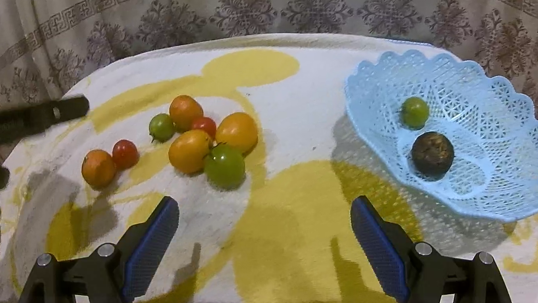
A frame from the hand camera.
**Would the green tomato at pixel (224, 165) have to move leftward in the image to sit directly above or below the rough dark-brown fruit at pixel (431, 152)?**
no

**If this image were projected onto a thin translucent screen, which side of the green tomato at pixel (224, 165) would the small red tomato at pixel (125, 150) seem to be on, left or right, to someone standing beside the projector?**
left

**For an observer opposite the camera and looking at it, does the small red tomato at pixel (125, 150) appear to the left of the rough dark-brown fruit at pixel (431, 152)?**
no

